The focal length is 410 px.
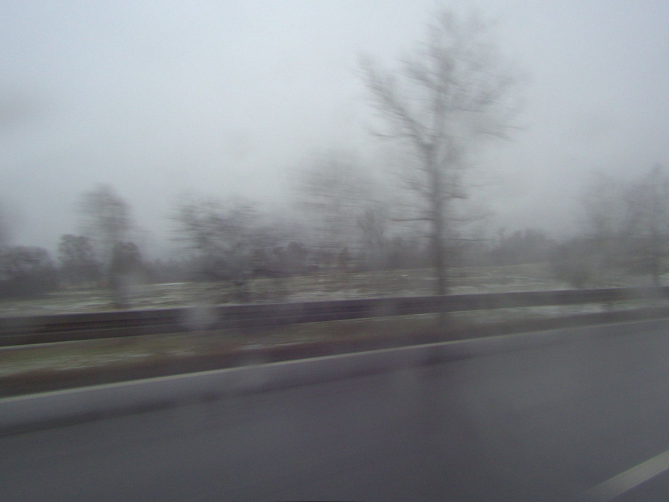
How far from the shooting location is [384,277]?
45.2 ft

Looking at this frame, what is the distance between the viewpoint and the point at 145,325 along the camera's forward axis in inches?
198

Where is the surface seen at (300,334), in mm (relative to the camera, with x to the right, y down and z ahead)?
(-2403, 5628, 28703)

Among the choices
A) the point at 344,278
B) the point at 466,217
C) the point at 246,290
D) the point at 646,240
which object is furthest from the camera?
the point at 246,290

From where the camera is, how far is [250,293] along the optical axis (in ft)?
108

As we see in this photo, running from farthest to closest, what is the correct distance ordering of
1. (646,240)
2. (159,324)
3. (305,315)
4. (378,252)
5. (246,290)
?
(246,290) > (646,240) > (378,252) > (305,315) > (159,324)

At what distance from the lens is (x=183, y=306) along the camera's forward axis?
5.25 metres

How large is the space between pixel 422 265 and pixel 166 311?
87.0ft

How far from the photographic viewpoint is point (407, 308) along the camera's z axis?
7318mm

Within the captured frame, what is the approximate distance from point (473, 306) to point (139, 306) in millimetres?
6023

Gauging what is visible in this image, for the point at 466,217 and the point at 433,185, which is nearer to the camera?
the point at 466,217

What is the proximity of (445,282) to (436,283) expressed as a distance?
727 mm

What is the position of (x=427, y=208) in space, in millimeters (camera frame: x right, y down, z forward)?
(6701, -2993, 30114)

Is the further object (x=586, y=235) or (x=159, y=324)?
(x=586, y=235)

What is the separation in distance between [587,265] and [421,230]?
39.6 feet

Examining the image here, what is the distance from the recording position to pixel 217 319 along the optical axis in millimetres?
5545

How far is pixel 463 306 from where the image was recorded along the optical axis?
8.02 metres

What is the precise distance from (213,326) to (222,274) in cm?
3017

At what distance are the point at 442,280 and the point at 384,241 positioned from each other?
18444 millimetres

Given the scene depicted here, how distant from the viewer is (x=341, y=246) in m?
15.2

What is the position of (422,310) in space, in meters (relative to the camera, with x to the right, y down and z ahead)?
(1.59, 1.04, 7.50)

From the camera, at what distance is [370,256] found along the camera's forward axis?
14733 millimetres

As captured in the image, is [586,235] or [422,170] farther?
[422,170]
